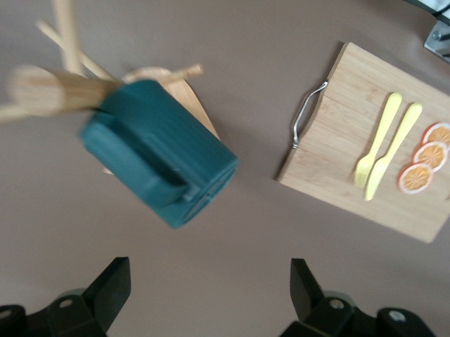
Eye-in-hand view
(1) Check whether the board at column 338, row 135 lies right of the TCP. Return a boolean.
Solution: true
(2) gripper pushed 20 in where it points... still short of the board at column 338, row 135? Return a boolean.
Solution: false
